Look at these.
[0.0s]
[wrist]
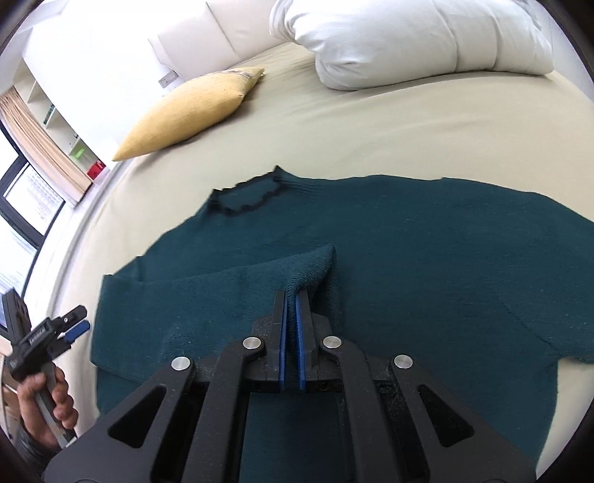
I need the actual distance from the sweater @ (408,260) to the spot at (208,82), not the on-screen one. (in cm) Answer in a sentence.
My estimate is 66.1 centimetres.
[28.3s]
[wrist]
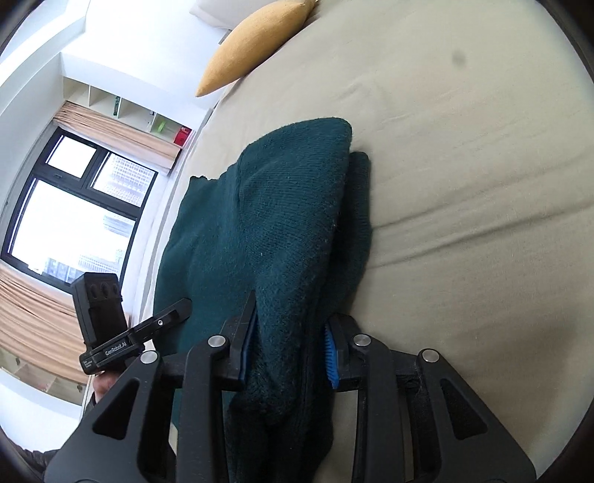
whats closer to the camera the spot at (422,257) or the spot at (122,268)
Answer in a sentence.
The spot at (422,257) sits closer.
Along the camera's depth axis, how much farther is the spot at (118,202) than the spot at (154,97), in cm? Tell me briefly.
Close to 48.0 centimetres.
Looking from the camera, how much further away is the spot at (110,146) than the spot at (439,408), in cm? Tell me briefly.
Something like 190.5 centimetres.
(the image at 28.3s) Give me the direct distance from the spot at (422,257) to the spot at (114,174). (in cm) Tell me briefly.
Roughly 314.2 centimetres.
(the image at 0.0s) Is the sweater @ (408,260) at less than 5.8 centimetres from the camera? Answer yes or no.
No.
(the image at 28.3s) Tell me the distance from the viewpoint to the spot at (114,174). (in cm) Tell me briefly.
213.5 centimetres.
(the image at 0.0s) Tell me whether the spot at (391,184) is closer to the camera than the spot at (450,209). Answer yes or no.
No.
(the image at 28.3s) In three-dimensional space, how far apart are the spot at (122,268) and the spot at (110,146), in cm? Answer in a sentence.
I'd say 147.4 centimetres.
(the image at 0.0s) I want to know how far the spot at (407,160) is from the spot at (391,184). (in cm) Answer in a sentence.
The distance is about 4.0 centimetres.
